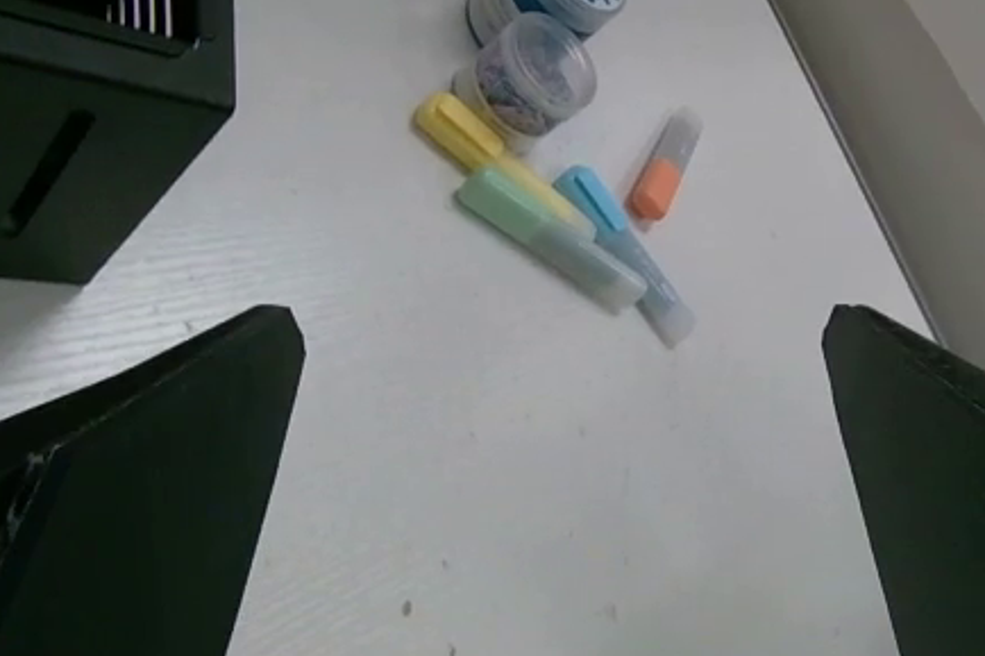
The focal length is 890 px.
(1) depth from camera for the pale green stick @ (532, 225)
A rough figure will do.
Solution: 46 cm
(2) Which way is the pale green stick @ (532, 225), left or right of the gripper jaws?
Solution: left
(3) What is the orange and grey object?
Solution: A highlighter pen
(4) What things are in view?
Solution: Highlighters, small round tubs, a black box, gripper jaws
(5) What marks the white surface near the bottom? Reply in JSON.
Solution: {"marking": "small dark specks"}
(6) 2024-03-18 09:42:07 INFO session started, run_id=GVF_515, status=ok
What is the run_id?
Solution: The run_id is GVF_515.
